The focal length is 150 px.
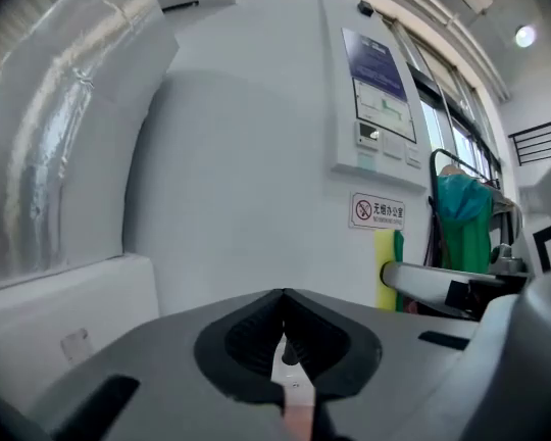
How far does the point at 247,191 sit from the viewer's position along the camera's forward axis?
418mm

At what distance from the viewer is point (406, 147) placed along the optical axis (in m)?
0.431

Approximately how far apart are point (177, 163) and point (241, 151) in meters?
0.193

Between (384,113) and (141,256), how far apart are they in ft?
3.038

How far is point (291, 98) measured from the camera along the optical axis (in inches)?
17.07

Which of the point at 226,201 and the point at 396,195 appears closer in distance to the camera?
the point at 226,201

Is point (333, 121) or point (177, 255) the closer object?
point (177, 255)

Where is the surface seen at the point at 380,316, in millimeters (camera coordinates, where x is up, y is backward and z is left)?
(-50, -62, -53)

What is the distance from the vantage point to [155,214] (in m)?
0.380

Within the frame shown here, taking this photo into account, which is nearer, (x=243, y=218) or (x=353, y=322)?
(x=353, y=322)

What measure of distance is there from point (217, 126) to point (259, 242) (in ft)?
1.215

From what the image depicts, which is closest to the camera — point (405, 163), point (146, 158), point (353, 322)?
point (353, 322)

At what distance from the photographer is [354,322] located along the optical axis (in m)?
0.062

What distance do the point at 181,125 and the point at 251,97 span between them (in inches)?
9.54

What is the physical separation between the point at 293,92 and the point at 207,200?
46.1 cm

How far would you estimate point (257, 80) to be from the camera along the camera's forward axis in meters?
0.419

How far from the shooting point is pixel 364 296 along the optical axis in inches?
18.02

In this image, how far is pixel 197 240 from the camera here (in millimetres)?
397

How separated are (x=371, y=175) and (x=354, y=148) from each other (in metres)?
0.111

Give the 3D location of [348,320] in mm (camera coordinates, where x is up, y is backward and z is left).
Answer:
(-50, -64, -36)

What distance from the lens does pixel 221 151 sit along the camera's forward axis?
1.341 feet

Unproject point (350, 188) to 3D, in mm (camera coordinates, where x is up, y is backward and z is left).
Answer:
(103, -457, -241)

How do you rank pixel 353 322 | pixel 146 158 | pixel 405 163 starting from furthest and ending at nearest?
pixel 405 163 → pixel 146 158 → pixel 353 322
